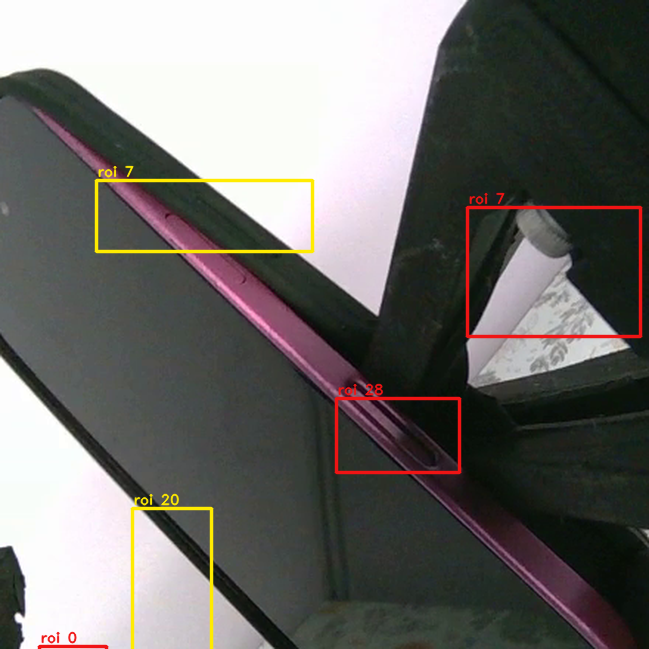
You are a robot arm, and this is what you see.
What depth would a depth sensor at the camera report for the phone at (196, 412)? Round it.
0.12 metres

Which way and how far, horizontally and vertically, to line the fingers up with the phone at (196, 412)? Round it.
left 0.02 metres / up 0.01 metres

